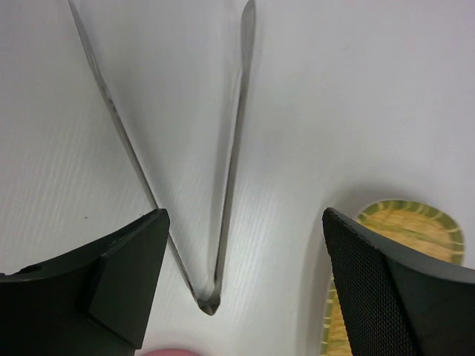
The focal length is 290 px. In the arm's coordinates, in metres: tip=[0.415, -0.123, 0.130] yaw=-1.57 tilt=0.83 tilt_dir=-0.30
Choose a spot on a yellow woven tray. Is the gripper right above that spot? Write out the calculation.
Yellow woven tray: pixel (419, 226)
Going straight down, the gripper lands at: (203, 187)
Error right in the image ≈ 0.237 m
Error up in the image ≈ -0.050 m
Image right, in the arm's axes = (cos(yaw), sin(yaw)) = (cos(-1.57), sin(-1.57)) = (0.001, -1.000)
Image up, in the arm's axes = (-sin(yaw), cos(yaw)) = (1.000, 0.001)
Move = error right × image right + error up × image up = 0.237 × (0.001, -1.000) + (-0.050) × (1.000, 0.001) = (-0.050, -0.237) m
New position = tip + move = (0.415, -0.123) + (-0.050, -0.237) = (0.365, -0.360) m
Length of the move = √((-0.050)² + (-0.237)²) = 0.242 m
Lined up (within 0.02 m)? 0.242 ≥ 0.02, so no
